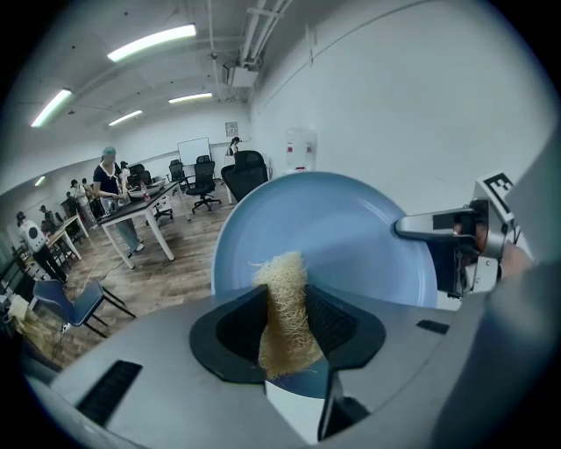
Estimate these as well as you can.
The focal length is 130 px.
The camera is separated from the spot at pixel column 289, row 141 by 1.23 m.
The range from the camera to the spot at pixel column 198, row 181 is 2.47 m.
The distance between the camera and the spot at pixel column 370, row 169 comes out to 0.77 m.
The z-distance from the camera to the spot at pixel column 195, row 171 is 2.45 m.
Along the camera's viewing axis, the spot at pixel column 202, row 219 is 2.17 m out.
